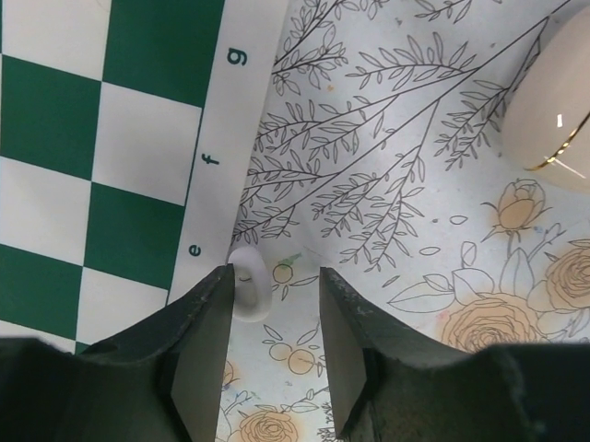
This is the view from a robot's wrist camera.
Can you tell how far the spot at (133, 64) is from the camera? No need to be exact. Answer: 0.14 meters
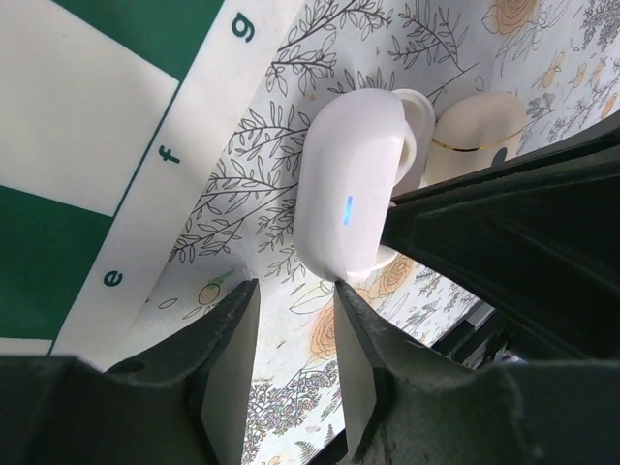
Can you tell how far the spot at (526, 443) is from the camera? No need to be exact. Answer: 0.03 meters
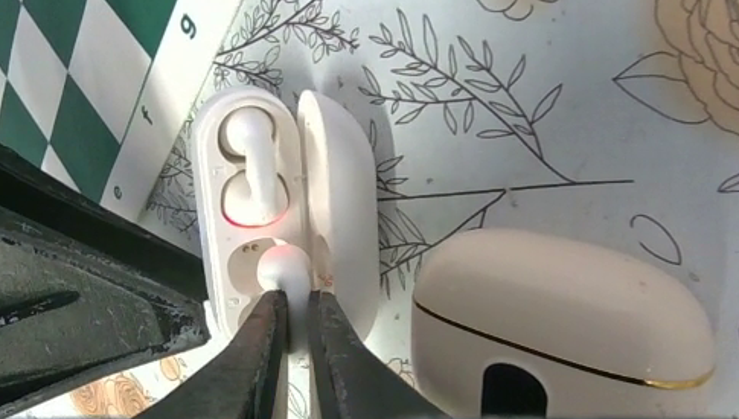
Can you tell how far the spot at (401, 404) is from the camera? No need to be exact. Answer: 0.08 meters
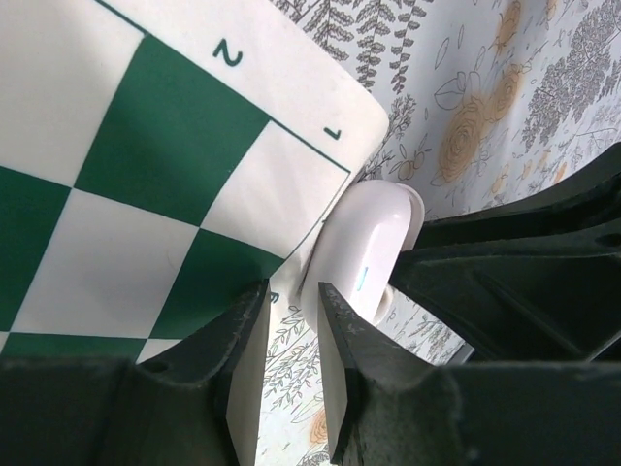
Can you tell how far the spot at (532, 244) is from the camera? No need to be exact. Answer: 0.16 meters
